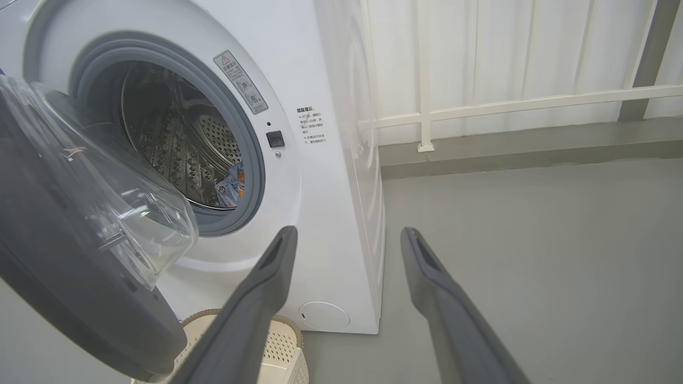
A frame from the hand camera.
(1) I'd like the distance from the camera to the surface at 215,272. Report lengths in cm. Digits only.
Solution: 50.4
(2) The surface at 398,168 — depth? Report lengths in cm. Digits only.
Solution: 109.0
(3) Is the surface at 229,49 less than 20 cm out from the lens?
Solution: nope
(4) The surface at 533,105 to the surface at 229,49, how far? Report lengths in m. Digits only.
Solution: 1.110
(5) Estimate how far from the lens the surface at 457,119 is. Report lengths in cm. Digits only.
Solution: 112.4
